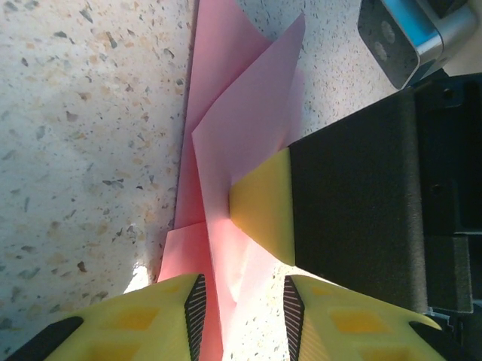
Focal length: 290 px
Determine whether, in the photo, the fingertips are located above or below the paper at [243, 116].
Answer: below
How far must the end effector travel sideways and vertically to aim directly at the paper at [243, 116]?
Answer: 0.1 centimetres to the left and 3.6 centimetres up
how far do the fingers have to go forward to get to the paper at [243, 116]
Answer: 7.2 centimetres
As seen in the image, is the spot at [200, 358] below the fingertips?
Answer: yes
